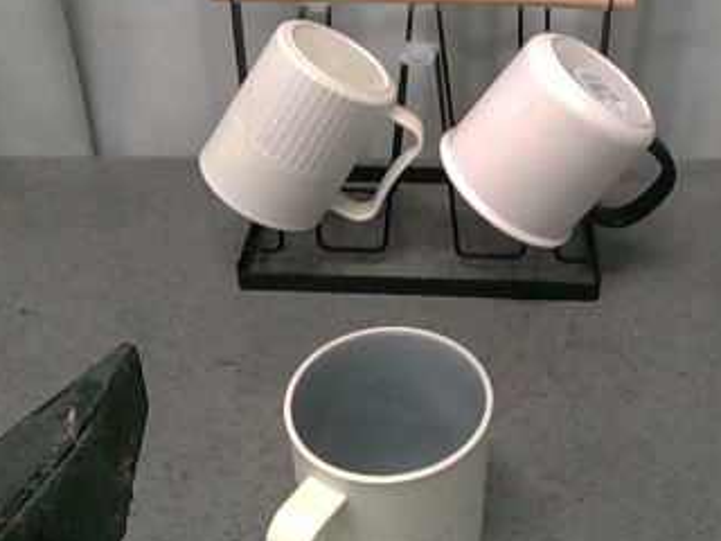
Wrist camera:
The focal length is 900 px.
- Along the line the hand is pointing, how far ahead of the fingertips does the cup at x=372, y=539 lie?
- around 14.9 cm
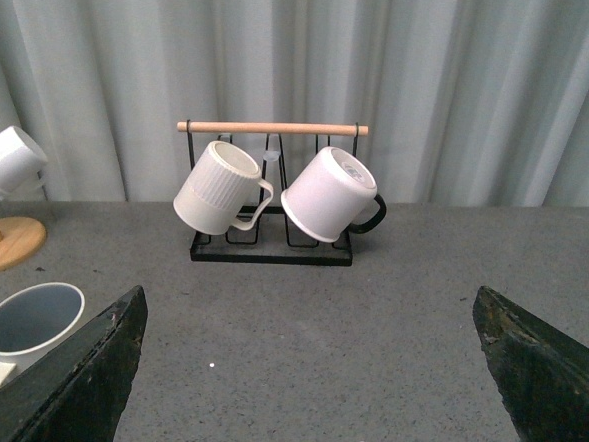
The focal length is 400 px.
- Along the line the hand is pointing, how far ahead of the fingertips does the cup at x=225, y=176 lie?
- around 34.9 cm
